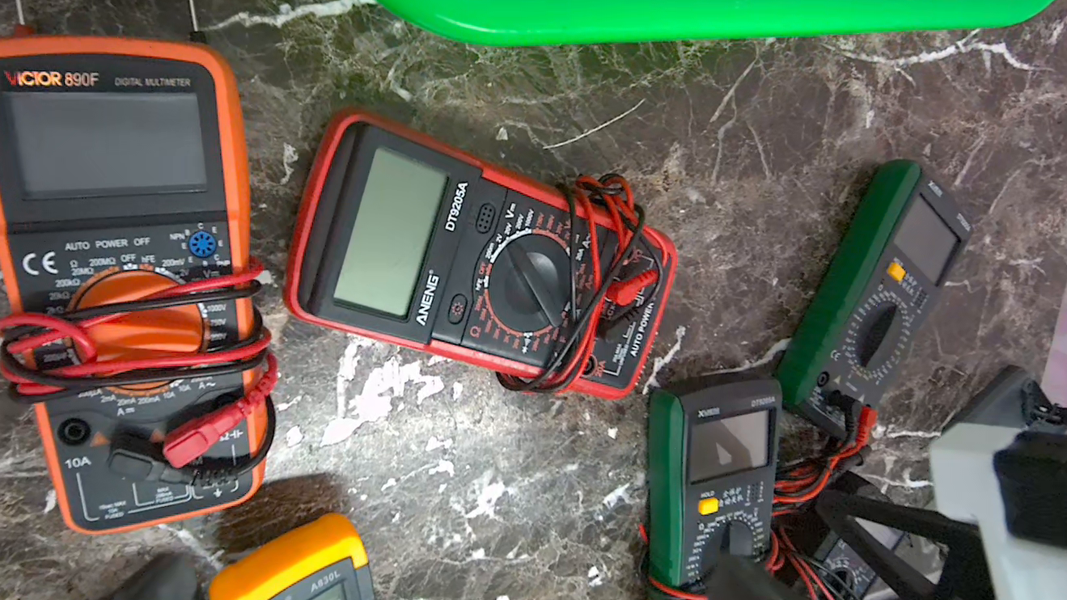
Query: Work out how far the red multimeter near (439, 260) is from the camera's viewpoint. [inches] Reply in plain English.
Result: From the lens, the red multimeter near (439, 260) is about 9.3in away.
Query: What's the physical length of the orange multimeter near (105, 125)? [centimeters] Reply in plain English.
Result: The length of the orange multimeter near (105, 125) is about 16.7cm.
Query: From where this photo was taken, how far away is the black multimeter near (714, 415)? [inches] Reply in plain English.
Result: Relative to the camera, the black multimeter near (714, 415) sits at a depth of 12.6in.
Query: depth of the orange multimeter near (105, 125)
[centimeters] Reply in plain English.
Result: From where the picture was taken, the orange multimeter near (105, 125) is about 17.8cm away.
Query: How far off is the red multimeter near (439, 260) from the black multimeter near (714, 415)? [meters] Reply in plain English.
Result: The black multimeter near (714, 415) and the red multimeter near (439, 260) sit about 0.200m from each other.
